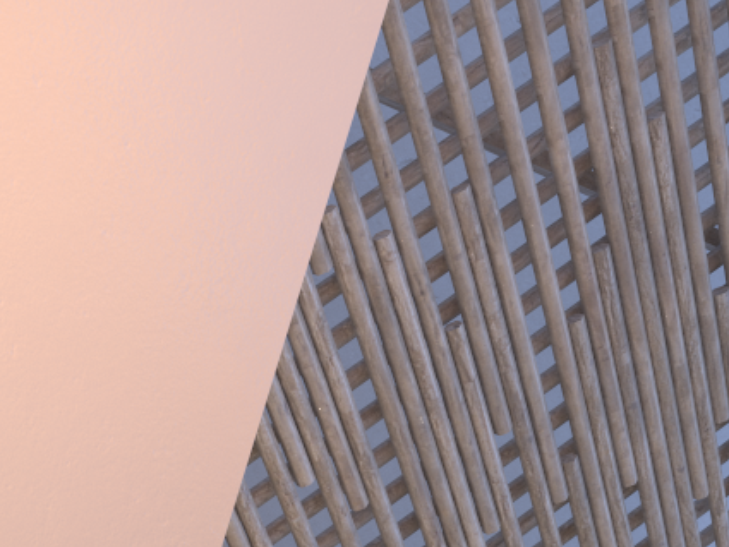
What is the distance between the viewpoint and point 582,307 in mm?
2854

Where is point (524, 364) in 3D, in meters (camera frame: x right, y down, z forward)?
(0.29, 0.16, 2.78)

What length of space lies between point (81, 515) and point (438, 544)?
2206 mm

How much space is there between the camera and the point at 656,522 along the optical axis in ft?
9.96

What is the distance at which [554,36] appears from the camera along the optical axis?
4206 millimetres

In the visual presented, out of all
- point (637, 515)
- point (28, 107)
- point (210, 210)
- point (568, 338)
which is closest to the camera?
point (28, 107)

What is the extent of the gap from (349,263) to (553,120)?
427 mm

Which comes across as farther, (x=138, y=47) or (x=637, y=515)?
(x=637, y=515)

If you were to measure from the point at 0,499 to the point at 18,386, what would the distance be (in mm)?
42

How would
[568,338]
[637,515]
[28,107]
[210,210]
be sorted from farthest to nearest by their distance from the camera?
[637,515] → [568,338] → [210,210] → [28,107]

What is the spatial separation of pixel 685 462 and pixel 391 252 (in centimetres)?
86

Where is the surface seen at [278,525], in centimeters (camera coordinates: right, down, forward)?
(-14, 41, 261)

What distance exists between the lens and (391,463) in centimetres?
413

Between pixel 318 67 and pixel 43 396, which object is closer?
pixel 43 396

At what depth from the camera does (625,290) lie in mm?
2880

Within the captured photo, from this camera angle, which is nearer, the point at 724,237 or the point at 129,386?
the point at 129,386

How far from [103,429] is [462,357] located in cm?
214

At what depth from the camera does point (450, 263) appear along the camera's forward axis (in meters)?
2.66

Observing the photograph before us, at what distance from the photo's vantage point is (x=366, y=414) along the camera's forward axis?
2.68 meters

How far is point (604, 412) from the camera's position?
2.91 metres

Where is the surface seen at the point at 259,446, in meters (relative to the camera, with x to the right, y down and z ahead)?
(-0.17, 0.26, 2.50)

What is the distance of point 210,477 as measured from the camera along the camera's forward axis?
0.60 m

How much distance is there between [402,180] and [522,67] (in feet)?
5.24
